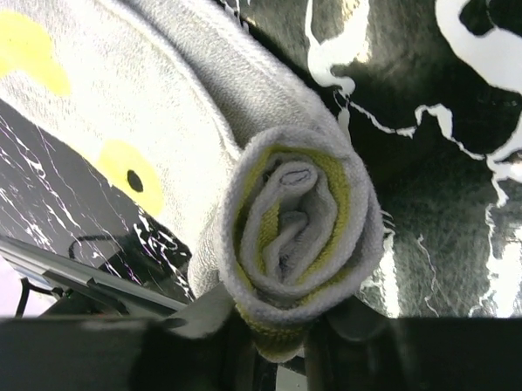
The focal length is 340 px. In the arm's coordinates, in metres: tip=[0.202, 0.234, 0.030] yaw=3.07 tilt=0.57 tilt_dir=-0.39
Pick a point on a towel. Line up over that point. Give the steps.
Towel: pixel (160, 91)
Going straight down, the gripper lands at: (301, 229)
Offset right in the picture ~ -0.063 m
Offset up in the picture ~ 0.058 m
Picture right, in the arm's axes = (cos(yaw), sin(yaw)) = (cos(3.07), sin(3.07)) = (-0.997, 0.072)
Picture up, in the arm's axes = (-sin(yaw), cos(yaw)) = (-0.072, -0.997)
Move = offset right * picture right + offset up * picture up = -0.063 * (-0.997, 0.072) + 0.058 * (-0.072, -0.997) = (0.059, -0.062) m
Target = tip + move = (0.202, 0.234) + (0.059, -0.062) = (0.261, 0.172) m
Distance to move = sqrt(0.059**2 + (-0.062)**2) = 0.086 m
Lined up before the move (within 0.02 m)? 0.086 >= 0.02, so no
